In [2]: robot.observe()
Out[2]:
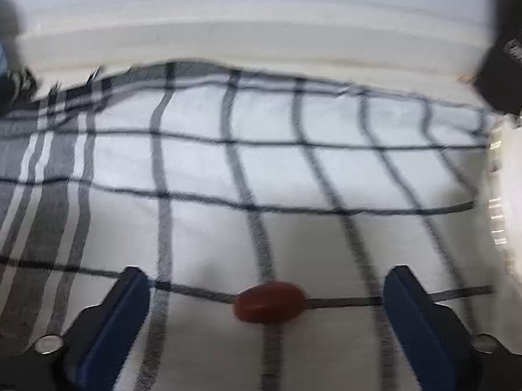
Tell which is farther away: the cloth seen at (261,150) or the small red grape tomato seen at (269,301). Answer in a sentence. My answer is the cloth.
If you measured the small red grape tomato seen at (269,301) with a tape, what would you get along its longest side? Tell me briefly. Somewhere around 35mm.
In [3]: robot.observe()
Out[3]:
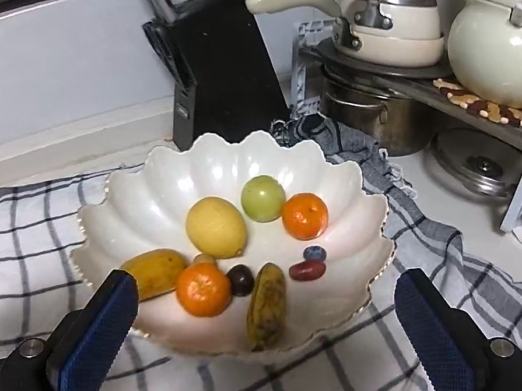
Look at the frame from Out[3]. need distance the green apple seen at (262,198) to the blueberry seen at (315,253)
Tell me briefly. About 82mm apart.
